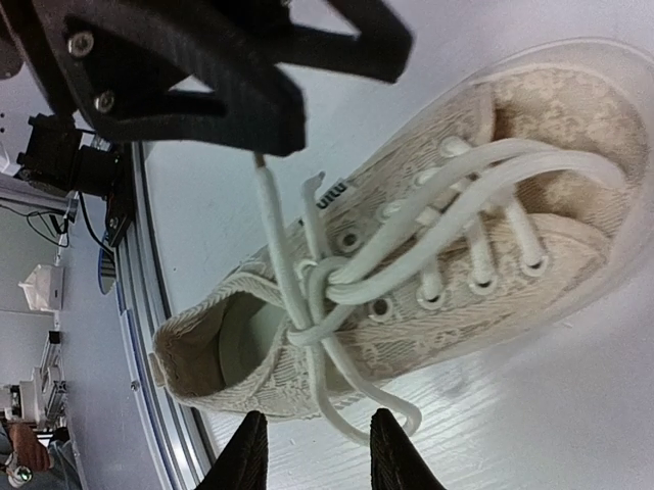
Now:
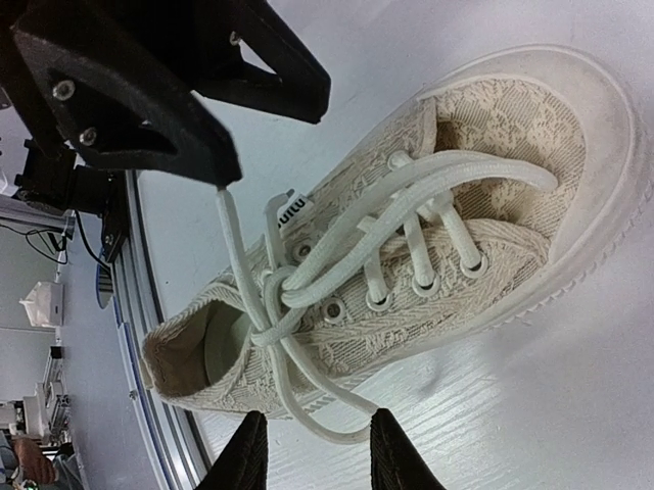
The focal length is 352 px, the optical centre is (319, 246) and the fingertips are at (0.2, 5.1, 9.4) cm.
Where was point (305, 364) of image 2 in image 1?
[347, 366]
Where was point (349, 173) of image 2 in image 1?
[396, 157]
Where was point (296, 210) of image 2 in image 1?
[337, 195]
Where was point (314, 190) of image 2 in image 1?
[354, 174]
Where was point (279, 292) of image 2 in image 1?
[324, 286]
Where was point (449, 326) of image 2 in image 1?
[505, 326]
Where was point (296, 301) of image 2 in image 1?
[349, 297]
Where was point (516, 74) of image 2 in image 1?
[577, 65]
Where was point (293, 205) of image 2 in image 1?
[333, 189]
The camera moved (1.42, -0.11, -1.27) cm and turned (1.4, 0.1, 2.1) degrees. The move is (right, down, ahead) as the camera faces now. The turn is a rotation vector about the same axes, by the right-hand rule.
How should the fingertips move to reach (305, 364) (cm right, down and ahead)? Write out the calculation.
Match in image 1: (347, 366)
Lens distortion: small
With the camera's turn undone = (347, 366) rotated by (-1.4, -0.1, -2.1) degrees = (351, 375)
Disparity in x = 351 - 305 = 46 px
Pixels from centre = 351 - 319 = 32 px
Depth = (focal length · move right - pixels from centre · move ahead) / disparity = (352 · 1.42 - 32 · (-1.27)) / 46 = (499.84 - (-40.64)) / 46 = 540.48 / 46 = 11.7 cm
Right of the camera = (x - centre x) · depth / focal length = (305 - 319) · 11.7 / 352 = -0.5 cm
Down from the camera = (y - centre y) · depth / focal length = (364 - 246) · 11.7 / 352 = 3.9 cm
Offset = (right, down, depth) - fingertips = (-0.5, 3.9, 11.7) - (0.2, 5.1, 9.4) = (-0.7, -1.2, 2.3) cm
Would closing now pinch that exact spot? no
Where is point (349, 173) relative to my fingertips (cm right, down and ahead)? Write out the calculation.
Match in image 1: (396, 157)
Lens distortion: small
With the camera's turn undone = (396, 157) rotated by (-1.4, -0.1, -2.1) degrees = (392, 163)
Disparity in x = 392 - 349 = 43 px
Pixels from centre = 392 - 319 = 73 px
Depth = (focal length · move right - pixels from centre · move ahead) / disparity = (352 · 1.42 - 73 · (-1.27)) / 43 = (499.84 - (-92.71)) / 43 = 592.55 / 43 = 13.8 cm
Right of the camera = (x - centre x) · depth / focal length = (349 - 319) · 13.8 / 352 = 1.2 cm
Down from the camera = (y - centre y) · depth / focal length = (173 - 246) · 13.8 / 352 = -2.9 cm
Offset = (right, down, depth) - fingertips = (1.2, -2.9, 13.8) - (0.2, 5.1, 9.4) = (1.0, -8.0, 4.4) cm
Would closing now pinch that exact spot? no
